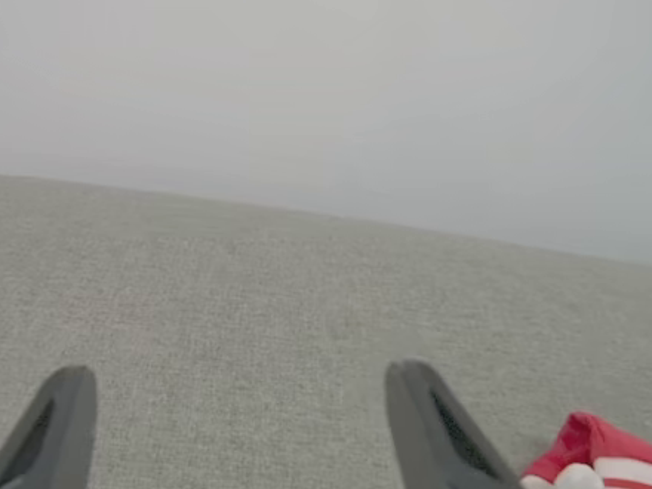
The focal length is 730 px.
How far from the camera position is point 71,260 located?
373 millimetres

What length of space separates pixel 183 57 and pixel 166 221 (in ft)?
0.588

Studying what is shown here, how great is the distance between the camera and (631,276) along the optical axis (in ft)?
1.459

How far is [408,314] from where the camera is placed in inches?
14.41

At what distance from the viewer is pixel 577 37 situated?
0.556 metres

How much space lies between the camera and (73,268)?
365 millimetres

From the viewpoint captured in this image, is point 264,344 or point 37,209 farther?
point 37,209

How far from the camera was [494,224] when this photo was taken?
0.631 meters

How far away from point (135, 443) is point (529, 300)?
0.742 feet

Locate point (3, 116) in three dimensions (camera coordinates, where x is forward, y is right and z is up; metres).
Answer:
(0.565, -0.260, 0.105)

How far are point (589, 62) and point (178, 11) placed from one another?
30.7 cm

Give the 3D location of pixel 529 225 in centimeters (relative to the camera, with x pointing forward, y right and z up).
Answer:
(63.4, 17.0, 1.6)

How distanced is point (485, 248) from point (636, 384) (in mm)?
130

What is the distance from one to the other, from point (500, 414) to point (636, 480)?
2.92 inches

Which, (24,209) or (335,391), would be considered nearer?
(335,391)

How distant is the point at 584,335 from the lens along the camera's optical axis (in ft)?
1.234

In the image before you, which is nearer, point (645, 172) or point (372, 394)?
point (372, 394)

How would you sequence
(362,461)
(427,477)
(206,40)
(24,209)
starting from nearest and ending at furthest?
(427,477) < (362,461) < (24,209) < (206,40)

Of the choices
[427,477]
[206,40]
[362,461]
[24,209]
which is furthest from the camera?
[206,40]

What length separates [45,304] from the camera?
0.337m

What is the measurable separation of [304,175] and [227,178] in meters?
0.064

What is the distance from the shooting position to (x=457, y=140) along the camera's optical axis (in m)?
0.593

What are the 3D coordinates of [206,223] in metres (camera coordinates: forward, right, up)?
(0.427, -0.071, 0.014)
